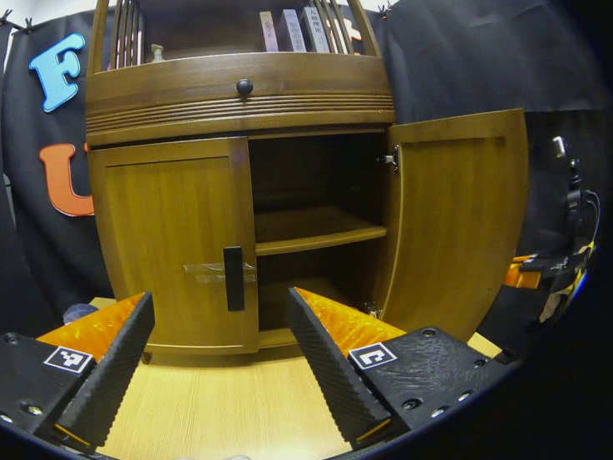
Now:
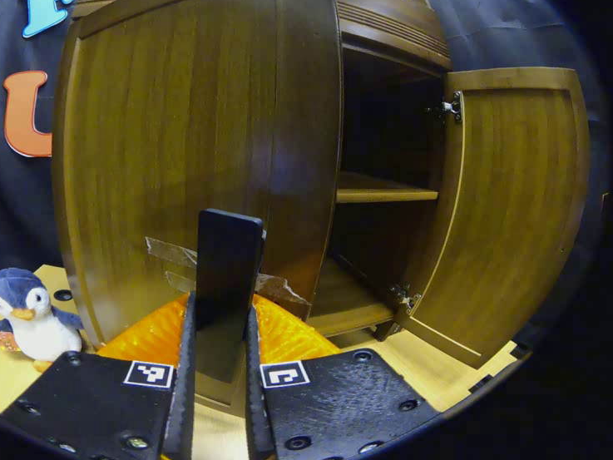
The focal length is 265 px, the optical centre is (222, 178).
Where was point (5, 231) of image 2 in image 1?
[59, 274]
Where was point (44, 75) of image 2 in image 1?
[72, 147]
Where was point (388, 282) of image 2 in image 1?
[363, 299]
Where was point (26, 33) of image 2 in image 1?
[46, 108]
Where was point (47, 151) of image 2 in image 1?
[89, 211]
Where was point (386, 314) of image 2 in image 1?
hidden
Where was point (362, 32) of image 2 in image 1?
[296, 121]
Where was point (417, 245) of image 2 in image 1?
[379, 270]
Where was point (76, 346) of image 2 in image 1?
hidden
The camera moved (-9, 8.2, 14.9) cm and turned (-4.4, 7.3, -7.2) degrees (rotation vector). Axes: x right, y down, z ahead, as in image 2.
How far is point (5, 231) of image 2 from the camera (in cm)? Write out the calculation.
Match in image 1: (59, 274)
Lens distortion: too large to triangulate
Estimated depth ≈ 62.0 cm
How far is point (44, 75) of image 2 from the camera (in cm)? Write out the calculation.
Match in image 1: (72, 147)
Lens distortion: too large to triangulate
Estimated depth ≈ 58.2 cm
